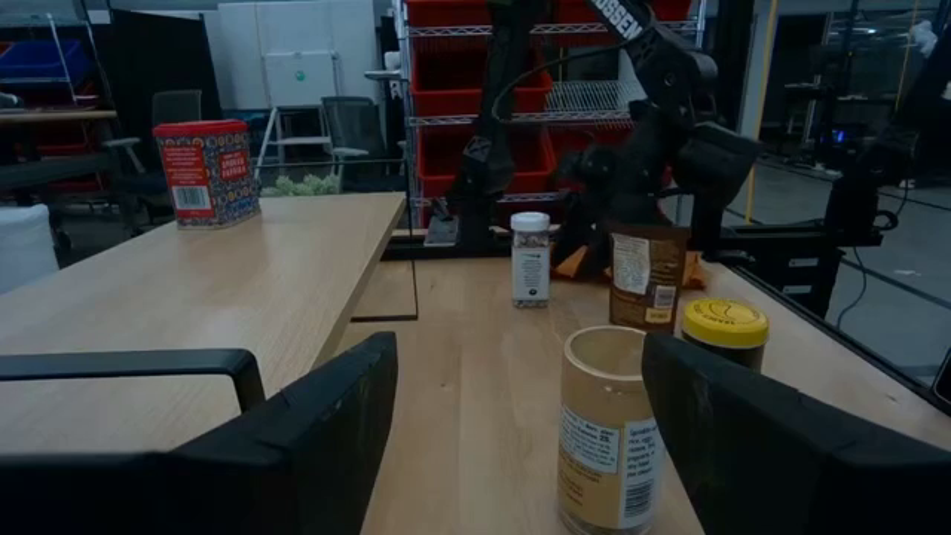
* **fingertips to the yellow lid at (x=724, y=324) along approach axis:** 6.6 inches
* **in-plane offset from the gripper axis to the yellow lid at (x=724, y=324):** 5.5 inches right / 2.9 inches down
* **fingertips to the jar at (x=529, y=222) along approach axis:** 16.9 inches
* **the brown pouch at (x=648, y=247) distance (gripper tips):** 13.4 inches
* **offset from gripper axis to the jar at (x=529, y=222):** 1.8 inches right / 3.0 inches down
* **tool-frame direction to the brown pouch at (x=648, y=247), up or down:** down
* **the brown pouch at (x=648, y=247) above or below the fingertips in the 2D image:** above
